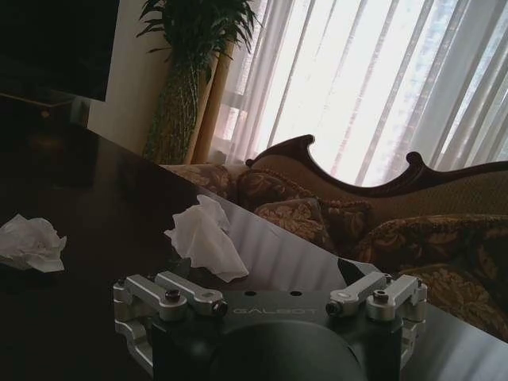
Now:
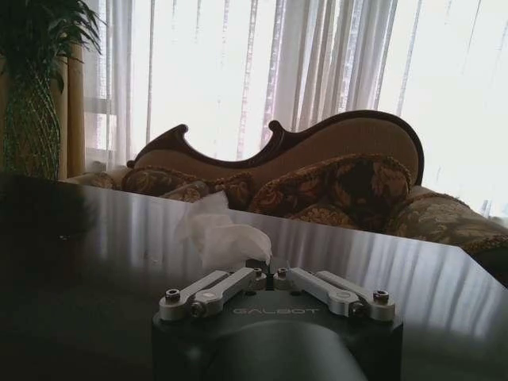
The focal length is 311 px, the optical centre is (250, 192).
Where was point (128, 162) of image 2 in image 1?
[248, 160]
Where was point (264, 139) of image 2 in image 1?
[396, 170]
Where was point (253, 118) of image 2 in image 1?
[386, 144]
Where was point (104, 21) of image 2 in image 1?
[260, 22]
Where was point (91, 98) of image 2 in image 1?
[230, 92]
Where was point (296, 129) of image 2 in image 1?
[435, 166]
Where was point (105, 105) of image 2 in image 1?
[241, 100]
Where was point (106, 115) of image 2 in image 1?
[239, 110]
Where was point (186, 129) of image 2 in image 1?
[313, 141]
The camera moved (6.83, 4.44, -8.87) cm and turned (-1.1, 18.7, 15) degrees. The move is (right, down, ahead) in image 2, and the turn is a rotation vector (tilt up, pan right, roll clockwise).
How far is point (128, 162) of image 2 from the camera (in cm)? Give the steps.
In image 1: (248, 160)
Lens distortion: small
Corrected for the turn = (248, 160) rotated by (1.1, -18.7, -15) degrees = (134, 167)
Shift in x = 134 - 128 = 6 px, too small to triangulate
Depth ≈ 192.1 cm
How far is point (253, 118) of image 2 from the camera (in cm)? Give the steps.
In image 1: (386, 144)
Lens distortion: small
Corrected for the turn = (386, 144) rotated by (1.1, -18.7, -15) degrees = (262, 123)
Shift in x = 262 - 253 = 9 px, too small to triangulate
Depth ≈ 230.6 cm
